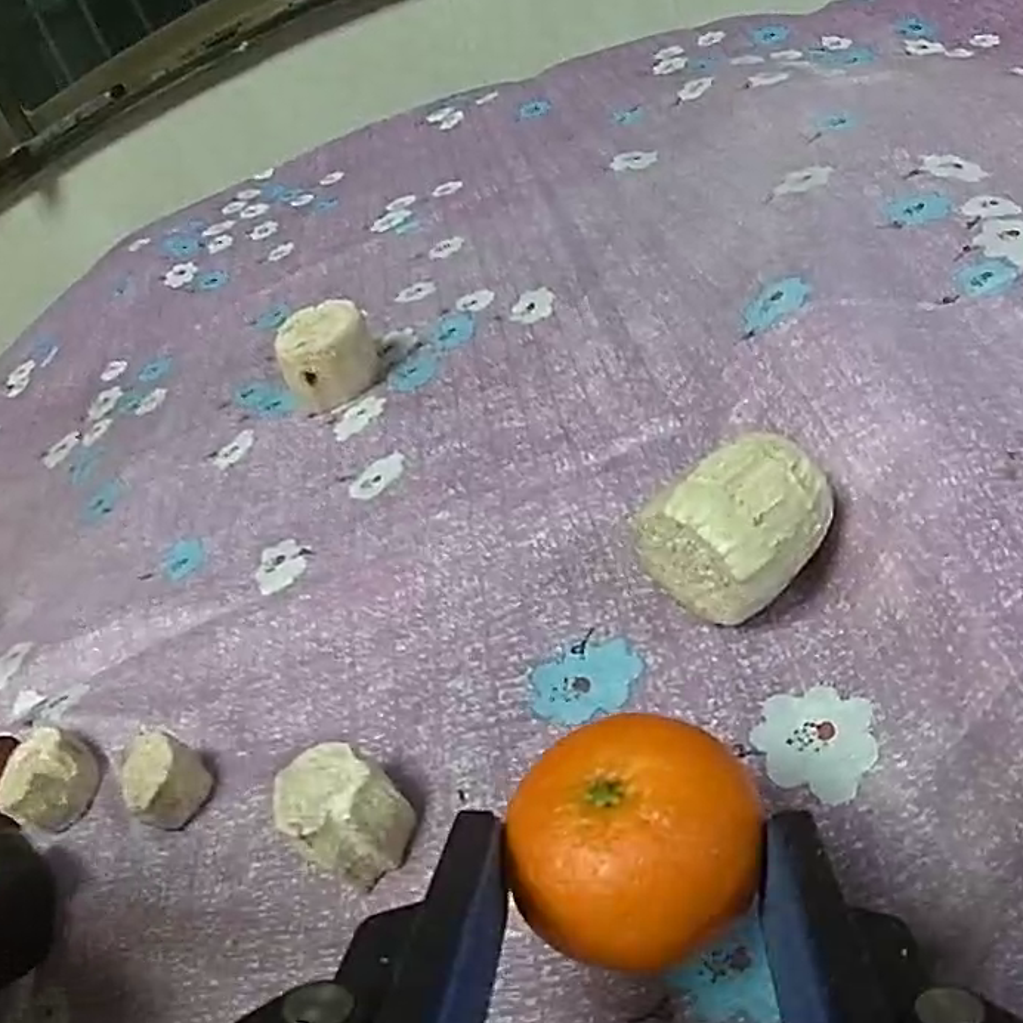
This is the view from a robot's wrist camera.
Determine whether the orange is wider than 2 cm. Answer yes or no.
yes
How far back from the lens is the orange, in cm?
10.0 cm
